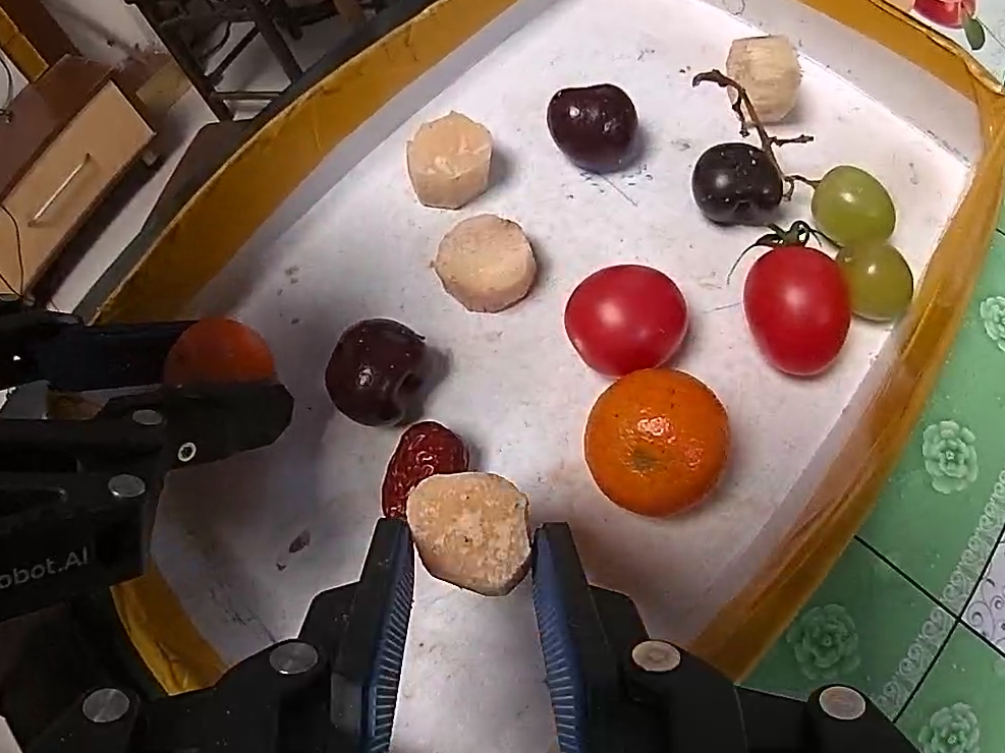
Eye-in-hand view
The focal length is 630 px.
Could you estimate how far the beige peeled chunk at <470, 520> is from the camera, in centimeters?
11.7 centimeters
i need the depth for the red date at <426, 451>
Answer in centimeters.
16.0 centimeters
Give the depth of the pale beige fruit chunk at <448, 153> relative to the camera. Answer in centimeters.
19.1 centimeters
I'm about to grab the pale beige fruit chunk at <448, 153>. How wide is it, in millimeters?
27 millimeters
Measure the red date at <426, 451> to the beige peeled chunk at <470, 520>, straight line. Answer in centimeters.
4.5 centimeters
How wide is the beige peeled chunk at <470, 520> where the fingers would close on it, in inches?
0.9 inches
